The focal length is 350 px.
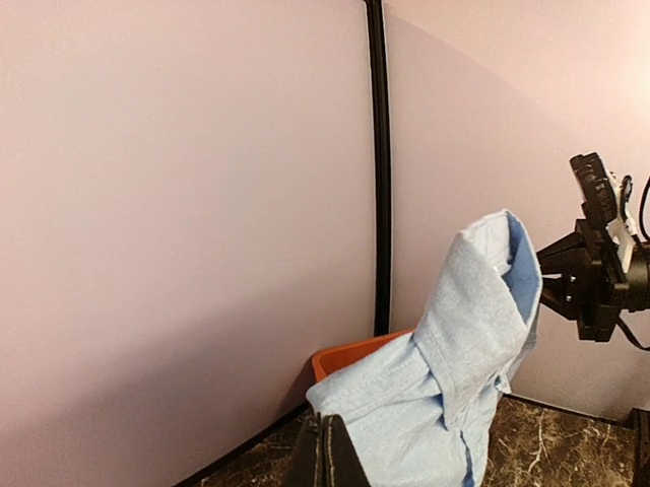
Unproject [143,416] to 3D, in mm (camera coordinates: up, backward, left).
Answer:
(-274, -464, 276)

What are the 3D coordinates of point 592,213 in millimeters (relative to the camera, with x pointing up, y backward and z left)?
(23, -198, -201)

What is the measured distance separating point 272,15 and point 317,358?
694 millimetres

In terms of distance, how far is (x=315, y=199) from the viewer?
70.2 cm

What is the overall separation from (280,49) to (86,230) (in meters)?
0.46

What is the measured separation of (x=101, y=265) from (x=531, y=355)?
884 millimetres

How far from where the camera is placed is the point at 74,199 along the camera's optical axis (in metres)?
0.36

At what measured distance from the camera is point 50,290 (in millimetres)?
351

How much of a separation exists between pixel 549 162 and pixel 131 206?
762 mm

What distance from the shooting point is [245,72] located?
528 millimetres

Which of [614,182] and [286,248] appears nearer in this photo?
[614,182]

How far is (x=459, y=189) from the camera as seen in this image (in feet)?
2.48

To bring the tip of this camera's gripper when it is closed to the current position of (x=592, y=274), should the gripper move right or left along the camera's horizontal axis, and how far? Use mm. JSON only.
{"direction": "right", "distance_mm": 218}

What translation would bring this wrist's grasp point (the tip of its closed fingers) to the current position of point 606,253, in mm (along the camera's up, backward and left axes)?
(47, -127, -239)

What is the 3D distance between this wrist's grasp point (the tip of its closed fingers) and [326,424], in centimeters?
1.1

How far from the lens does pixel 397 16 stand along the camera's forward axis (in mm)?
739

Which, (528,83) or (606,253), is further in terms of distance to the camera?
(528,83)

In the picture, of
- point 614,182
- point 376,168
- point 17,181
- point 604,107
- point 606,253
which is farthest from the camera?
point 376,168

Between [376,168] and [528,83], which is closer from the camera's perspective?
[528,83]

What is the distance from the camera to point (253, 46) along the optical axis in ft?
1.73

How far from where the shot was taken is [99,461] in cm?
40.1

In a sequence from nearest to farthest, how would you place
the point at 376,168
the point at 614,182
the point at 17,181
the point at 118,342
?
the point at 614,182, the point at 17,181, the point at 118,342, the point at 376,168

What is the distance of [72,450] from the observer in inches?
14.50

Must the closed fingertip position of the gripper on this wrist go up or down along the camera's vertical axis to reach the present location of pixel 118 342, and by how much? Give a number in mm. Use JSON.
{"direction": "down", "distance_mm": 86}

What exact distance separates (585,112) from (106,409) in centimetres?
99.9

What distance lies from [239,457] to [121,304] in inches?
14.54

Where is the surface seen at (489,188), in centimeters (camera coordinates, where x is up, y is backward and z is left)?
(12.6, -70.5, -38.4)
